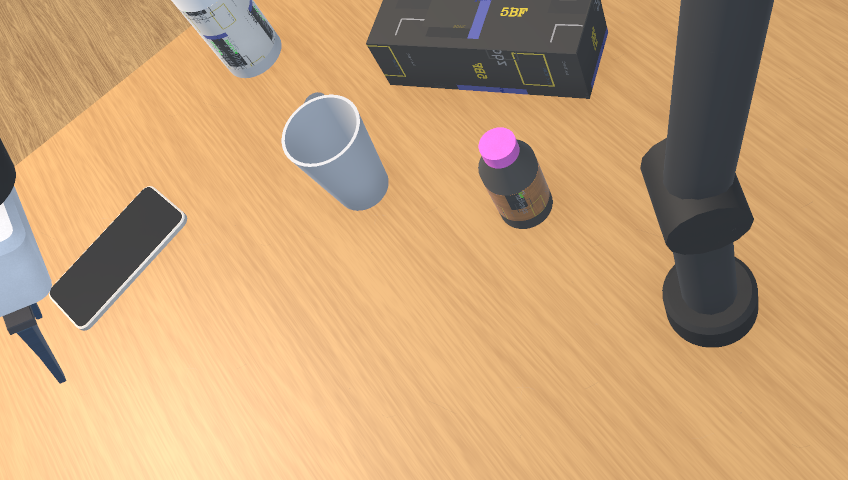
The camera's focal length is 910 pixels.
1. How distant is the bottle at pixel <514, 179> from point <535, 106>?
14.4 cm
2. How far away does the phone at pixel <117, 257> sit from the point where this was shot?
91.4 cm
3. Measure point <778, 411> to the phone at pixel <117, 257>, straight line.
62.8 cm
